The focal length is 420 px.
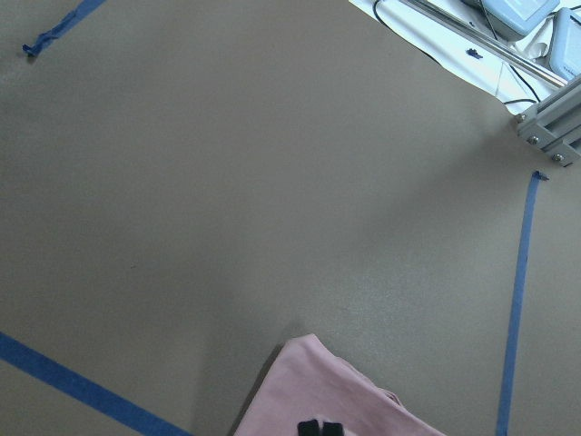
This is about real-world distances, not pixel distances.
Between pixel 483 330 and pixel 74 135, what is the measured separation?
31.5cm

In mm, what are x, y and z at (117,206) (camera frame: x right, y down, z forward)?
(-105, -8, 254)

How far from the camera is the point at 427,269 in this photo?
322 mm

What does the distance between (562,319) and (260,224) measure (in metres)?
0.270

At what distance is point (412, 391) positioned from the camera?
0.906 feet

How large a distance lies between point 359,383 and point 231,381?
82 mm

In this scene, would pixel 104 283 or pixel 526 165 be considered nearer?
pixel 104 283

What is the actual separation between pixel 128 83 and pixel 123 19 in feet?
0.193

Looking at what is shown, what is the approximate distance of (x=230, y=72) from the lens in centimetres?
32.9

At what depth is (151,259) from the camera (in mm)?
249

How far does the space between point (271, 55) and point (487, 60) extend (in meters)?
0.481

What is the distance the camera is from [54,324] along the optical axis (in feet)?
0.711

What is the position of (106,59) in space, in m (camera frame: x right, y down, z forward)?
(-0.128, -0.112, 0.292)

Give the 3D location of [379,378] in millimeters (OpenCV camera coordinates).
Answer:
(56, 101, 271)

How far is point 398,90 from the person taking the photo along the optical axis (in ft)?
1.300

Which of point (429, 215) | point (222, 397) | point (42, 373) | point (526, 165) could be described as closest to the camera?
point (42, 373)

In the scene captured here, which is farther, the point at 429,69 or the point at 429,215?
the point at 429,69

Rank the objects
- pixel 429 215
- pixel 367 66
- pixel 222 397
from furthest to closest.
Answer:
1. pixel 367 66
2. pixel 429 215
3. pixel 222 397

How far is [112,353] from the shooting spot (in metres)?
0.221

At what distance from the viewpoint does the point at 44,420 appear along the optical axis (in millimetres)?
199

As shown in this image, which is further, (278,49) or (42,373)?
(278,49)

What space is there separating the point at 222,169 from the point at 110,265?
9.8 cm

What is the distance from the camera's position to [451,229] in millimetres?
349
